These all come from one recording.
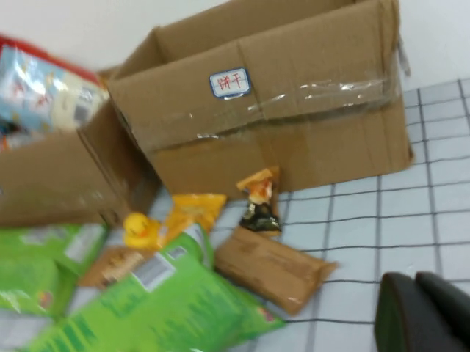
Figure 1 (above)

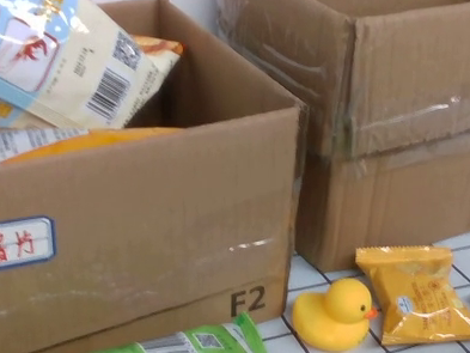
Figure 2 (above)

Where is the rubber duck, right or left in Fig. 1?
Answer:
left
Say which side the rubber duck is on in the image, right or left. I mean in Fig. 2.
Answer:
right
